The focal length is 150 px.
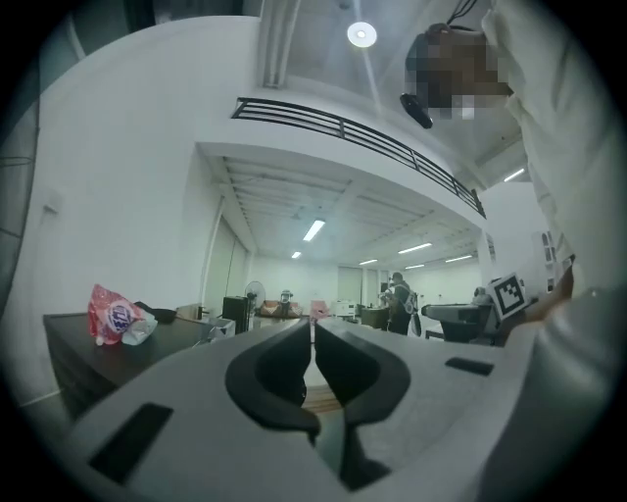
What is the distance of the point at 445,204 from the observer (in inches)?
77.07

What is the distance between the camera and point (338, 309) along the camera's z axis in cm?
689.9

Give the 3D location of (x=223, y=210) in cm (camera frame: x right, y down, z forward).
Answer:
(-174.9, -80.3, 262.2)

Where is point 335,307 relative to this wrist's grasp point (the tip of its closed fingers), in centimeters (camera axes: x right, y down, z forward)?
(110.7, 269.3, 678.3)

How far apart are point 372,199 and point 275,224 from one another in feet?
8.124

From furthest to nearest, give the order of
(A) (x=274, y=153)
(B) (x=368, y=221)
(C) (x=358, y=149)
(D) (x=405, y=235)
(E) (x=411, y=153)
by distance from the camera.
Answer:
(D) (x=405, y=235)
(B) (x=368, y=221)
(E) (x=411, y=153)
(C) (x=358, y=149)
(A) (x=274, y=153)

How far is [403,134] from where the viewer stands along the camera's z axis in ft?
7.840

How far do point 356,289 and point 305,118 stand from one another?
736.2cm

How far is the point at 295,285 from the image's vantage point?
690.9cm

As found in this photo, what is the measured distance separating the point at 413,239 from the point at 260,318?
6.549 m

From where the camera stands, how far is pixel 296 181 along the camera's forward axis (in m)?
2.204

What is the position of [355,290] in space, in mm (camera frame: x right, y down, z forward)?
(2224, 2084, 7448)

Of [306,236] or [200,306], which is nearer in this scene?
[200,306]

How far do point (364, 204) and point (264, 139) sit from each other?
2.095 meters

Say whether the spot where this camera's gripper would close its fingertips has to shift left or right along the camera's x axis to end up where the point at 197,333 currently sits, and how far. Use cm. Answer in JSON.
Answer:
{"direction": "left", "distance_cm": 51.8}

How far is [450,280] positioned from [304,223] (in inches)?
309.90

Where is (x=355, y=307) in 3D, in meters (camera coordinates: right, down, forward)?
(2.165, 2.878, 7.121)

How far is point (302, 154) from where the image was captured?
1400 mm

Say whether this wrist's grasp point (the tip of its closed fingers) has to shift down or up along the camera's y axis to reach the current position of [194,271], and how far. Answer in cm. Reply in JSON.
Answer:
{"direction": "down", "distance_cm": 21.7}

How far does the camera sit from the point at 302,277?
7.042 m

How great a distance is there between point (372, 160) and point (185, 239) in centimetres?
245.4

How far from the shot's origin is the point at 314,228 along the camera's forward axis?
308.8 cm

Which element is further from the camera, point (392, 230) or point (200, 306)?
point (392, 230)

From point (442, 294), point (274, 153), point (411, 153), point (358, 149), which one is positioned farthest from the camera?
point (442, 294)

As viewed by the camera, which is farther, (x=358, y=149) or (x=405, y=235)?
(x=405, y=235)

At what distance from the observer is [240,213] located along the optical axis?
3196 millimetres

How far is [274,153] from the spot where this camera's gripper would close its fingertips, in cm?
172.9
